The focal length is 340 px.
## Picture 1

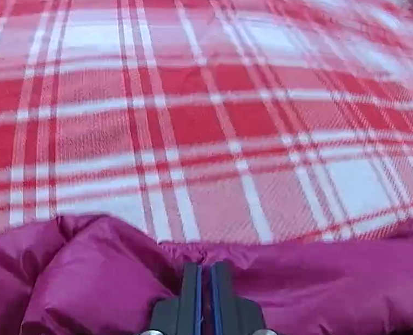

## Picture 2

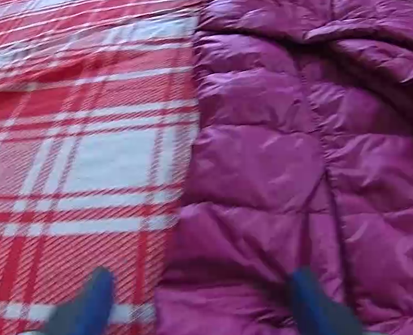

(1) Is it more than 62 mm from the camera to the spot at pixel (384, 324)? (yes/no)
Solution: yes
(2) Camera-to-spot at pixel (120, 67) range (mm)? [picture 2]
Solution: 232 mm
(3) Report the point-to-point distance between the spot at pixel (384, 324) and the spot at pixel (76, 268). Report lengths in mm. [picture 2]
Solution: 119 mm
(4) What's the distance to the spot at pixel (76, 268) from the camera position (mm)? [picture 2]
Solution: 125 mm
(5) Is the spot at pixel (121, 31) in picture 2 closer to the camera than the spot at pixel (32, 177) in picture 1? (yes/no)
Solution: no
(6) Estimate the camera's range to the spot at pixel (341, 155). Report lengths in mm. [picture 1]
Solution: 238 mm
